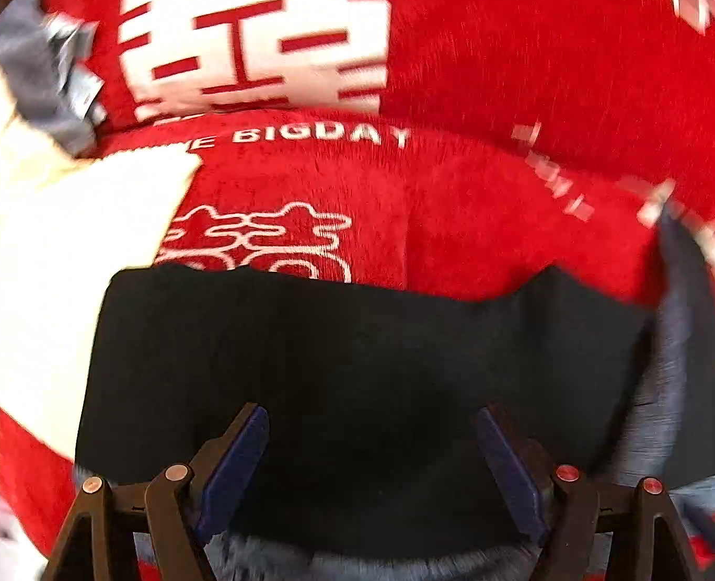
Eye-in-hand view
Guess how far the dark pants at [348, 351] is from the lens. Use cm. 17.9
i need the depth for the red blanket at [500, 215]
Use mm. 287
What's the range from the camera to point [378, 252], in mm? 257
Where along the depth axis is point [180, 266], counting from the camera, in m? 0.189
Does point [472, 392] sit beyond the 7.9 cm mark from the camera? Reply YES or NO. YES.
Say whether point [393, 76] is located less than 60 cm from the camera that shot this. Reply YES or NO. YES.
